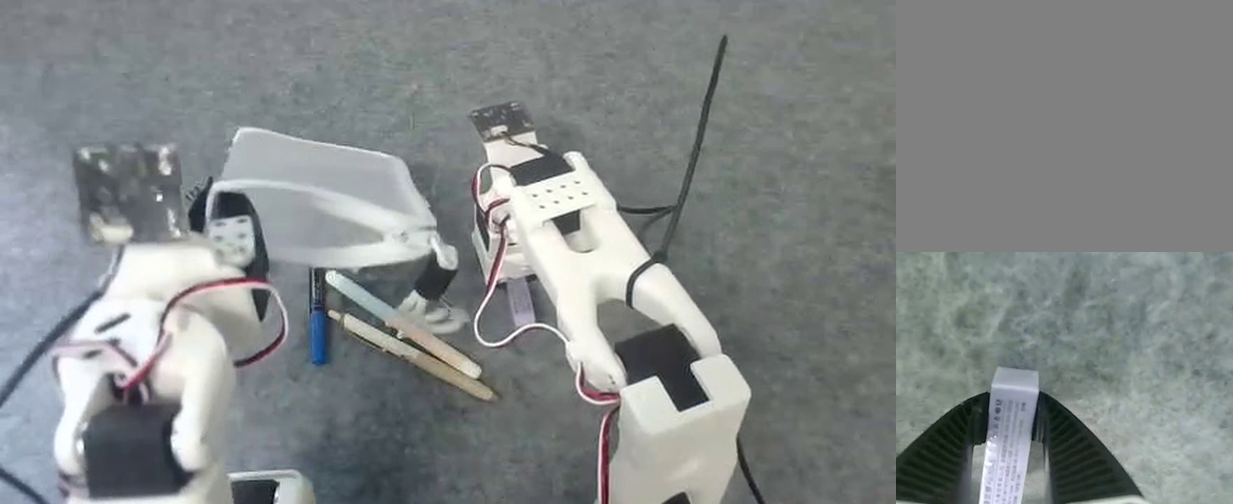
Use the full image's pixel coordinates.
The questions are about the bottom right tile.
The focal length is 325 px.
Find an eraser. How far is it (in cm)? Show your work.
Location: (1010, 427)
Edges: (985, 445), (1030, 450)
Size in the image = √((1030 - 985)² + (450 - 445)²) = 45 px
Real size ≈ 1.6 cm
Distance = focal length × real size / size in the image = 325 × 1.6 / 45 = 11.6 cm
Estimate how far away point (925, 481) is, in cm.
8.5
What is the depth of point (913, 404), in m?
0.132
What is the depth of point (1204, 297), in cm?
11.3
